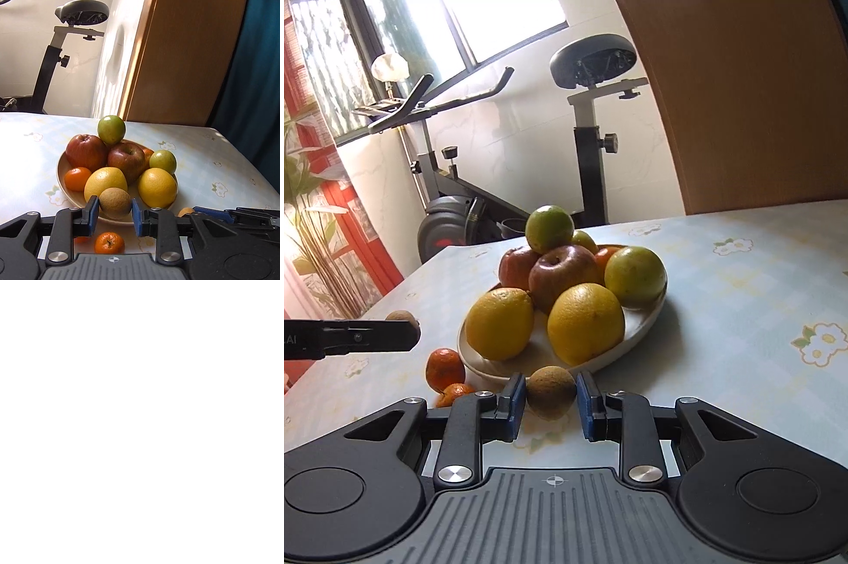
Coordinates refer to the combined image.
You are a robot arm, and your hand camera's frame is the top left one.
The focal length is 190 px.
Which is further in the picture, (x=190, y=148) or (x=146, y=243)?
(x=190, y=148)

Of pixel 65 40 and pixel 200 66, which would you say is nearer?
pixel 200 66

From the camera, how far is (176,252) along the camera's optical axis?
0.202 ft

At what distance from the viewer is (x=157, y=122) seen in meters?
0.612

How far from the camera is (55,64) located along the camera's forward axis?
67.4 centimetres

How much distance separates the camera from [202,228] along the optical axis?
80 millimetres

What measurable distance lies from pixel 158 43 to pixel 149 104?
18.2 centimetres

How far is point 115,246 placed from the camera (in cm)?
18.8

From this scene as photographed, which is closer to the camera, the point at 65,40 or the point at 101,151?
the point at 101,151

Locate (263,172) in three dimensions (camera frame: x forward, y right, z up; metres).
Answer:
(0.536, 0.420, -0.096)

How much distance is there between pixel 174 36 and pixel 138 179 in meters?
0.395

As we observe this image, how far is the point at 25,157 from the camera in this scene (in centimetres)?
29.6

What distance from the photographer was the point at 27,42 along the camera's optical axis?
0.789 meters

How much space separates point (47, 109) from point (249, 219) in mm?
1125

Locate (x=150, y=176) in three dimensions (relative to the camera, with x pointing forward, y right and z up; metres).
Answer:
(0.273, 0.015, -0.052)

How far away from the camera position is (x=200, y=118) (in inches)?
25.96

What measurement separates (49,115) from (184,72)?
39.8 centimetres
